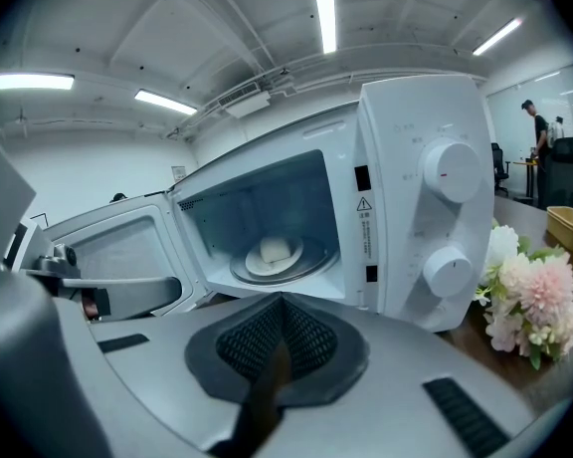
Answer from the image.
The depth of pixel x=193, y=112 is 91.6 in.
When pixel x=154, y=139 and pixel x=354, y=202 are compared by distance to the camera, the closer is pixel x=354, y=202.
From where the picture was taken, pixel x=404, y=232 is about 3.9 in away.
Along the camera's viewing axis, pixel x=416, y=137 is 2.8 in out.
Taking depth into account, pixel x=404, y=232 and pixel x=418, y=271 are 1.5 in apart.
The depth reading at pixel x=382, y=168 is 3.6 in.
